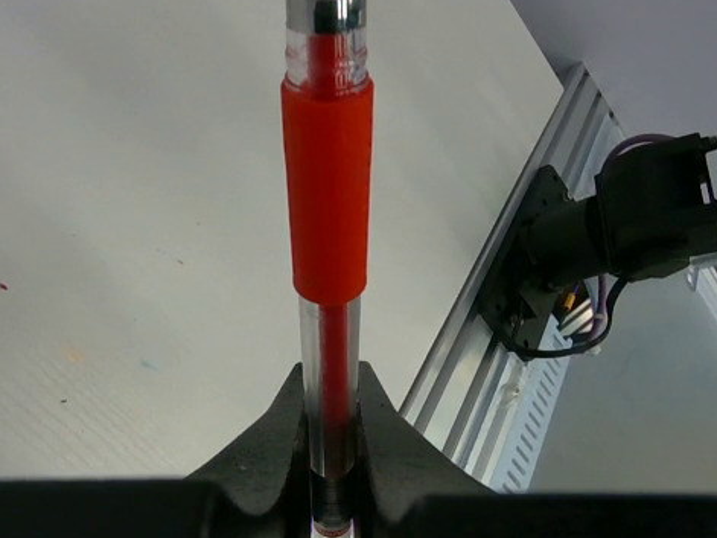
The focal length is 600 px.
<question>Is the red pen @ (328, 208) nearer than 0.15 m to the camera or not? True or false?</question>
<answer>True</answer>
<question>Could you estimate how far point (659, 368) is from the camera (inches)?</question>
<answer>25.2 in</answer>
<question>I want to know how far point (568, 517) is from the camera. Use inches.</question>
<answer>1.3 in</answer>
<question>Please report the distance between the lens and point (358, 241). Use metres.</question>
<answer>0.077 m</answer>
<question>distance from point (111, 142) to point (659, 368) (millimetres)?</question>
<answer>588 mm</answer>
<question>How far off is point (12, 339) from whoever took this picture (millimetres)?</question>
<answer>239 mm</answer>
